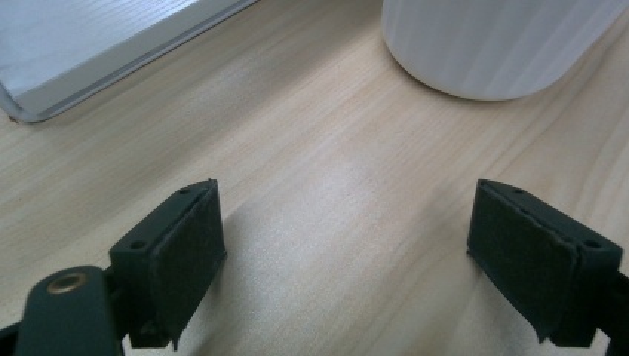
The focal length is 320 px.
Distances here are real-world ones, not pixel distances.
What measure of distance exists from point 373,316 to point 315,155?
58 mm

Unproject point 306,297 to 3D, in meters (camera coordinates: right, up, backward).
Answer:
(-0.003, -0.036, -0.097)

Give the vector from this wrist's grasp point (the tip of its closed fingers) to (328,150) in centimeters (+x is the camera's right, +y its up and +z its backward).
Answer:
(-0.4, 1.8, -0.8)

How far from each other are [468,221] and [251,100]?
94 mm

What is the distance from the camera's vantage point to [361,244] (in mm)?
105

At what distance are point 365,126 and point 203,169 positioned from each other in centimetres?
6.3

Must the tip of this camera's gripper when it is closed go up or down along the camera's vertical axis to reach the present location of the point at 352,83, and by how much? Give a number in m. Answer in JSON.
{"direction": "up", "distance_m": 0.048}

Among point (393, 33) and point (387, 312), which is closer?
point (387, 312)

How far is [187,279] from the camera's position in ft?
0.23

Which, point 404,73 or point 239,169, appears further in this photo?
point 404,73

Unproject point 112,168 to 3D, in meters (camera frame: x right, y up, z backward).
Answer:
(-0.074, 0.004, -0.117)

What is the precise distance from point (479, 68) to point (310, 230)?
0.08m

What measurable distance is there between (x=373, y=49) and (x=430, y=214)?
0.269 feet

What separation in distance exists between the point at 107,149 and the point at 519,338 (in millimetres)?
151

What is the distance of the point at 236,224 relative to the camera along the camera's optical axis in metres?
0.11

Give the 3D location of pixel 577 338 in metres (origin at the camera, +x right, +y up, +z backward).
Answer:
(0.052, -0.031, -0.063)

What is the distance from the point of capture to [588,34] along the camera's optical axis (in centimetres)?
10.3

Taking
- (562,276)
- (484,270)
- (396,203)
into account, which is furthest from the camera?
(396,203)

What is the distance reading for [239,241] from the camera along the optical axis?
10.5cm

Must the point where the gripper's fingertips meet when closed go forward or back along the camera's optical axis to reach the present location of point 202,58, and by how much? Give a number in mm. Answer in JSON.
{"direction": "forward", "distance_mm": 30}

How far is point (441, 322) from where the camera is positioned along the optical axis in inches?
3.69

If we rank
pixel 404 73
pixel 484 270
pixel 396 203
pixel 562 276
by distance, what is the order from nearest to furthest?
pixel 562 276
pixel 484 270
pixel 396 203
pixel 404 73

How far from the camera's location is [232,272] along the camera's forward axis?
10.0 cm

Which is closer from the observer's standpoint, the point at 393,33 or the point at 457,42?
the point at 457,42

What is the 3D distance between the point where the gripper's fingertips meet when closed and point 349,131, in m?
0.03

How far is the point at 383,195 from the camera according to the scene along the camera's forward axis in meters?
0.11

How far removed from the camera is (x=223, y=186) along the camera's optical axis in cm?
11.4
